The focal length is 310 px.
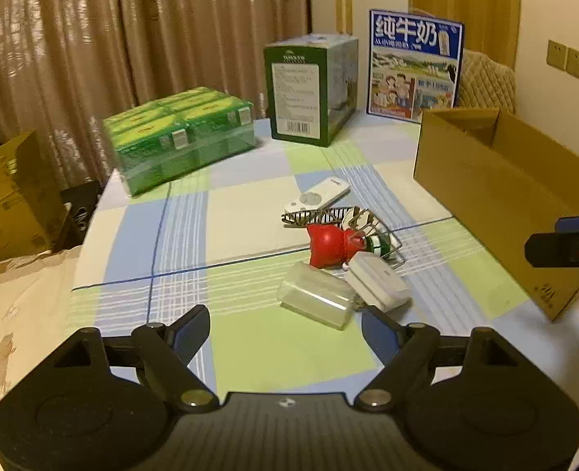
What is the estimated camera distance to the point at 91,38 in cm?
97.5

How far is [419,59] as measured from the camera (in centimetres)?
57.6

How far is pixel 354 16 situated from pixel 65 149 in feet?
4.960

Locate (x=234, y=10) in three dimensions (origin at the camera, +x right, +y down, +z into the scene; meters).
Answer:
(-0.253, -1.038, 1.118)

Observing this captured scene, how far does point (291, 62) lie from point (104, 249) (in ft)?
1.467

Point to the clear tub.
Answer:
(315, 294)

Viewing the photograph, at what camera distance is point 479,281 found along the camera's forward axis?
323 millimetres

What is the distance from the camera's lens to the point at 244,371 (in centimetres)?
26.3

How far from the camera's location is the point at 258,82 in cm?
135.7

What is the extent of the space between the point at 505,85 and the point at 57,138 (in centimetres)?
198.2

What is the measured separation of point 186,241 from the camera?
0.402 m

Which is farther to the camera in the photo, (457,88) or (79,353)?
(457,88)

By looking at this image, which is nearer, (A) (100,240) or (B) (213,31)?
(A) (100,240)

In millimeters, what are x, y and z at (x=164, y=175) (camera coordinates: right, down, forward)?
(-219, -105, 499)

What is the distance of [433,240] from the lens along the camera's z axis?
383 mm

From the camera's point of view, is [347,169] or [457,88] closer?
[347,169]

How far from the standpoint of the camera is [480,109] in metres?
0.433

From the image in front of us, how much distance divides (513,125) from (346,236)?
419 mm
